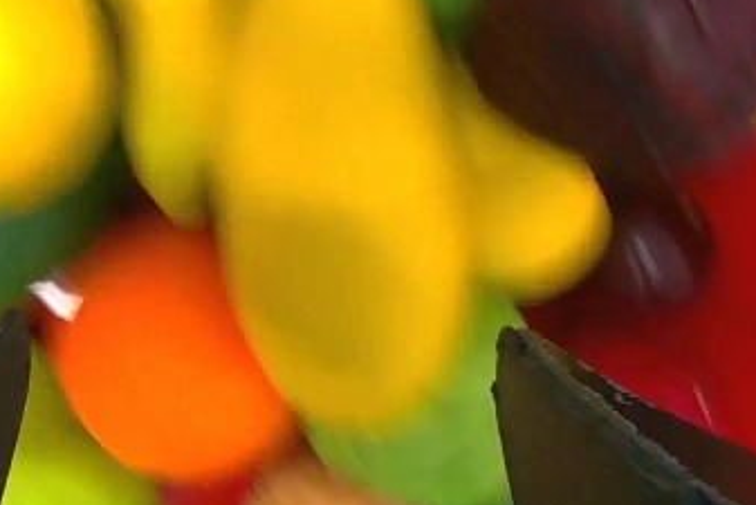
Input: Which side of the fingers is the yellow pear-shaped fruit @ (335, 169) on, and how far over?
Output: 1.4 cm to the right
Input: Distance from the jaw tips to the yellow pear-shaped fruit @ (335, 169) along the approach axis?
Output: Roughly 4.9 cm
